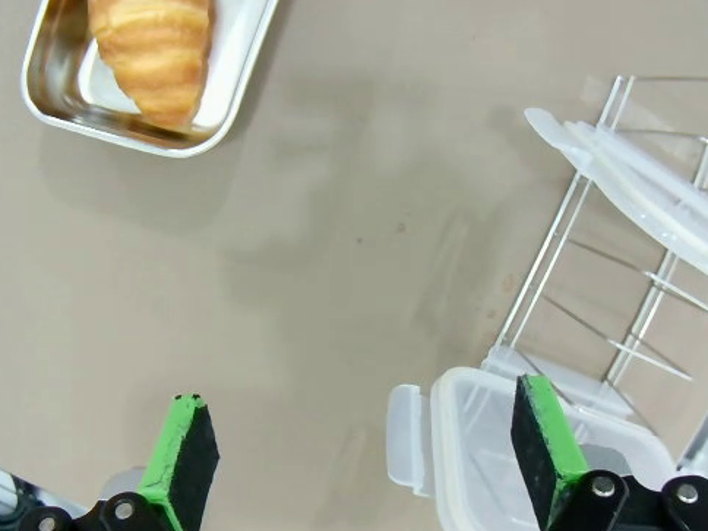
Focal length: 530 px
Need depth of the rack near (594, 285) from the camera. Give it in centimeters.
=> 33.0
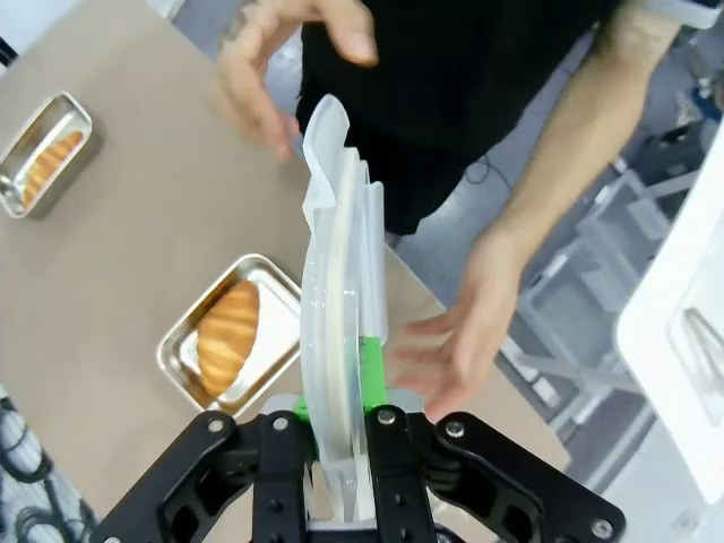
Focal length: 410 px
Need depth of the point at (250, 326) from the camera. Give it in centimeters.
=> 48.3
